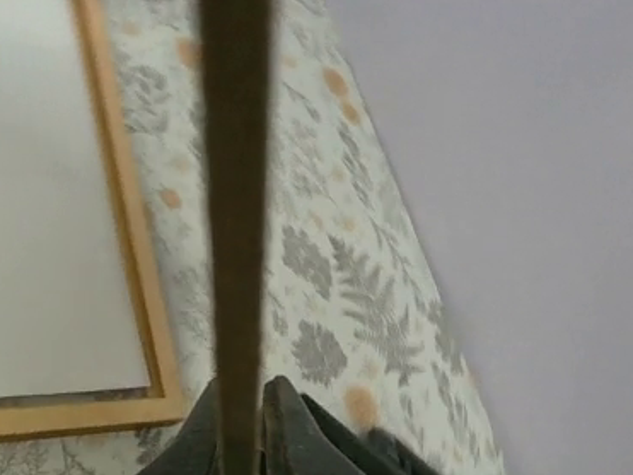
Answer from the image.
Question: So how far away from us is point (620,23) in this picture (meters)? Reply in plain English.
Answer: The camera sees point (620,23) at a depth of 0.677 m.

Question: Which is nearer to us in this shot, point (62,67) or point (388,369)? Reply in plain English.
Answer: Checking point (62,67) against point (388,369), the one with less depth is point (62,67).

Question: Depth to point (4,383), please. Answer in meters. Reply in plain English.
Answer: From the viewpoint of this photo, point (4,383) is 0.424 m away.

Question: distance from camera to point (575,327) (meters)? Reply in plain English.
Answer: Point (575,327) appears at a camera distance of 0.699 m.

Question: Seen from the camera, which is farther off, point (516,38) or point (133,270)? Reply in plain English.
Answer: Comparing how far point (516,38) and point (133,270) are from the camera, the farther is point (516,38).

